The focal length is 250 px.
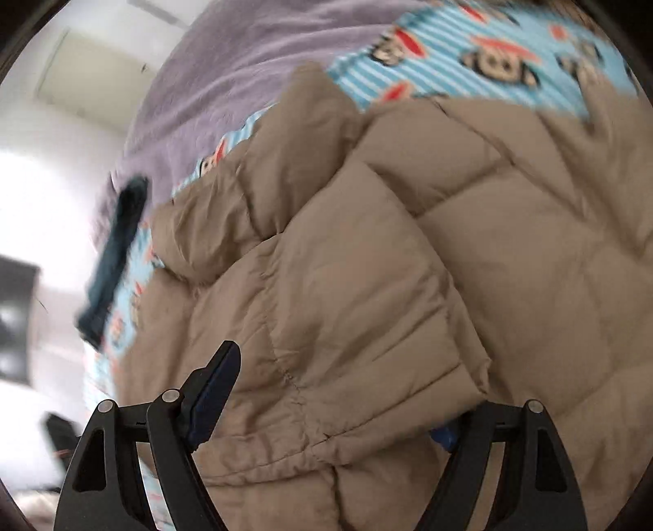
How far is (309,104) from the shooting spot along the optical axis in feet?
0.51

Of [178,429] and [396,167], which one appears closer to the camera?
[178,429]

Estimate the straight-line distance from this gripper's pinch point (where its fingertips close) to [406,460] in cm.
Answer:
8.2

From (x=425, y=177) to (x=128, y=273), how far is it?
0.52m

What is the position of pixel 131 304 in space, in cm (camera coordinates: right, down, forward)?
(-34.0, 4.5, 36.0)

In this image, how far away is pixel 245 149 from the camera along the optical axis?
0.19m

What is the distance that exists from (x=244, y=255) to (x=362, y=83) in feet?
0.73

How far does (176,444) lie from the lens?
51mm

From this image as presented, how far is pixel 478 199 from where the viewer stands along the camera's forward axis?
117 millimetres

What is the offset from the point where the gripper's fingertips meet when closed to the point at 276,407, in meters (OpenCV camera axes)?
(-0.029, 0.046, 0.017)

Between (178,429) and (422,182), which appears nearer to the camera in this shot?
(178,429)

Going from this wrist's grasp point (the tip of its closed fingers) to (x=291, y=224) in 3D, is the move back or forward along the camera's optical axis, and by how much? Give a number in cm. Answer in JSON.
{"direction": "forward", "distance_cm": 3.8}

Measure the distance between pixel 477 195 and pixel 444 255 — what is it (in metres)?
0.04

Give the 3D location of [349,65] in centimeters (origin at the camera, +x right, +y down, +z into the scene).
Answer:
(3.7, -26.5, 22.5)

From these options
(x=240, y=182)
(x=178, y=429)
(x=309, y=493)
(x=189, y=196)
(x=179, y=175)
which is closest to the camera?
(x=178, y=429)

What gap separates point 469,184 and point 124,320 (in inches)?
21.46

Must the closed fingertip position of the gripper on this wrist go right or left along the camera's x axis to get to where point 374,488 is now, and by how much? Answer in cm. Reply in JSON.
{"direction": "right", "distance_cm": 3.0}

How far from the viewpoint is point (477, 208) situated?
0.381 feet

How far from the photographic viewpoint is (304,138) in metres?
0.15

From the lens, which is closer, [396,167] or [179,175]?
[396,167]

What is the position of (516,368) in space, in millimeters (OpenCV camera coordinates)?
(94, 43, 88)

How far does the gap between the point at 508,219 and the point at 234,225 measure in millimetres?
186

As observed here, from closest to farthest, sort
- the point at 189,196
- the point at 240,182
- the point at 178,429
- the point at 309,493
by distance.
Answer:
the point at 178,429 < the point at 309,493 < the point at 240,182 < the point at 189,196

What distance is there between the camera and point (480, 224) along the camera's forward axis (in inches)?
4.48

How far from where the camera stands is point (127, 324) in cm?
36.2

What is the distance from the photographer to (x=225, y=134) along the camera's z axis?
1.048 ft

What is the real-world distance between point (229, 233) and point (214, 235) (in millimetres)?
15
